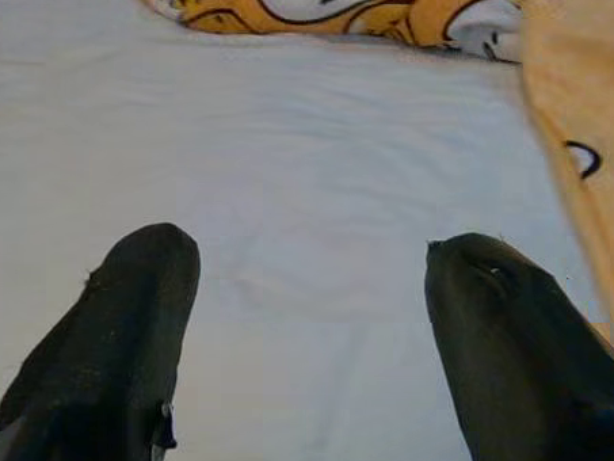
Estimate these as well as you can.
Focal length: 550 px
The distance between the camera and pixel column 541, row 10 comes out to 49.8cm.
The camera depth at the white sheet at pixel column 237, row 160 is 46.2cm.
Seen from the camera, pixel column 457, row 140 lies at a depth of 45.6cm.
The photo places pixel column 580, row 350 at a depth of 6.7cm.
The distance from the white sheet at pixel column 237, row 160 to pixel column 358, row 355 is 21.6cm.
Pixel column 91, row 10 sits 81.8cm from the camera.
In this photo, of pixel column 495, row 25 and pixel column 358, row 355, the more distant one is pixel column 495, row 25.
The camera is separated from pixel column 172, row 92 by 57.0cm.
